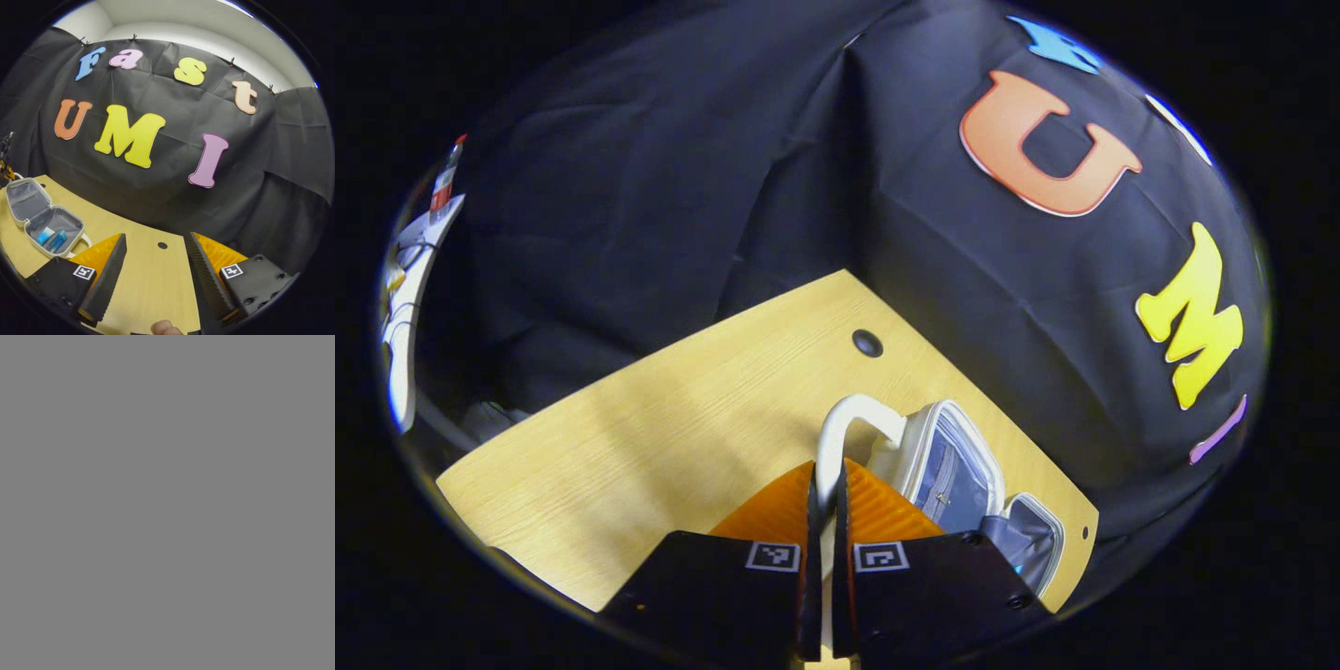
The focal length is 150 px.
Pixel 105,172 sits 29.8 inches from the camera.
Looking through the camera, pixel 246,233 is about 30.8 inches away.
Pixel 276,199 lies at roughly 27.7 inches from the camera.
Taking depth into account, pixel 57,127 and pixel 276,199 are 59.0 inches apart.
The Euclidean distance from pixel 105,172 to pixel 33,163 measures 27.0 inches.
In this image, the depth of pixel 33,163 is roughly 30.3 inches.
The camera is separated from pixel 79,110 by 28.8 inches.
